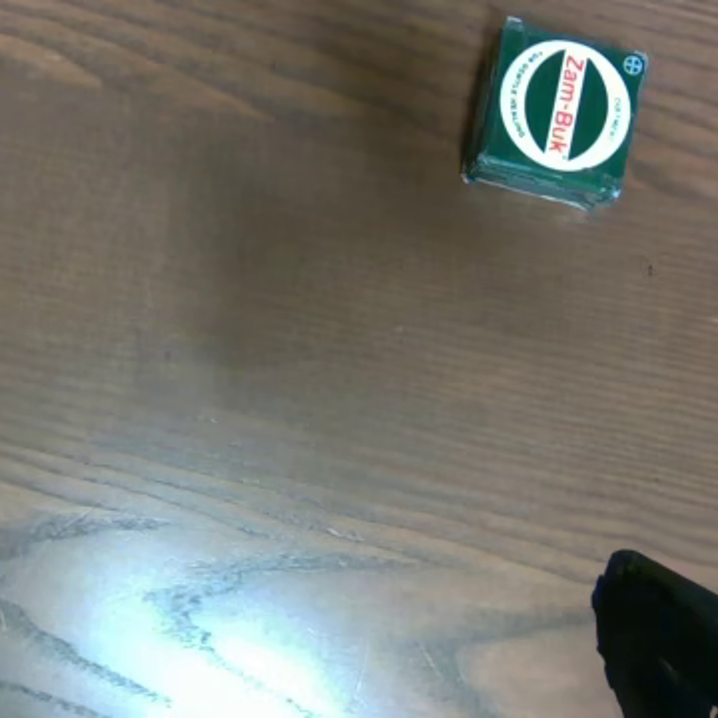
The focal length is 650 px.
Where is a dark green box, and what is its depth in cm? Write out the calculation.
Position in the image: (547, 150)
Edge pixels: (538, 193), (576, 39)
Apparent size = √((576 − 538)² + (193 − 39)²) = 159 px
Physical size ≈ 6.5 cm
Depth = focal length × physical size ÷ apparent size = 650 × 6.5 ÷ 159 = 26.6 cm
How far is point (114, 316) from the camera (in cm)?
28.2
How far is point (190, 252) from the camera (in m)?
0.284
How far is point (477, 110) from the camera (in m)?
0.291
